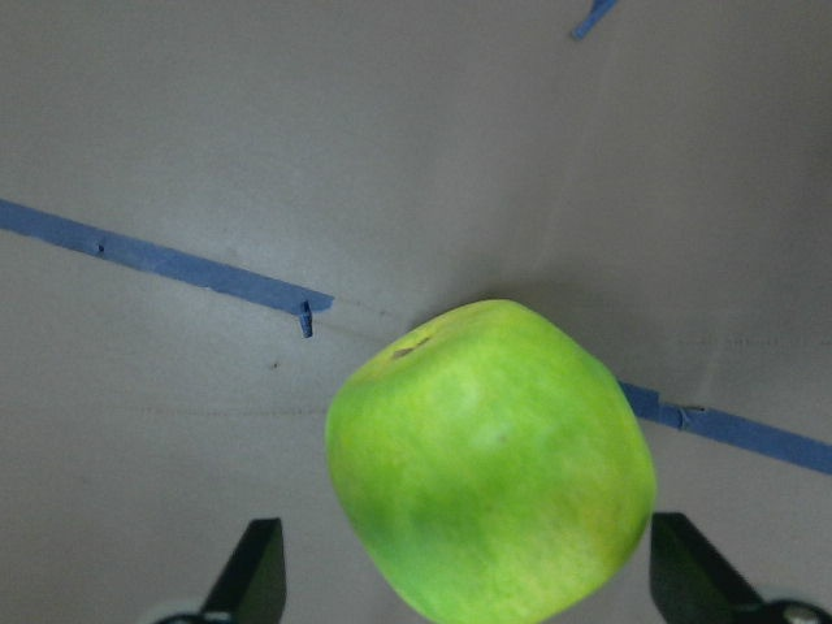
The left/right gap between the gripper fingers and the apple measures 0.004 m right.
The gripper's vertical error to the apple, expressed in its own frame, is 0.027 m up.
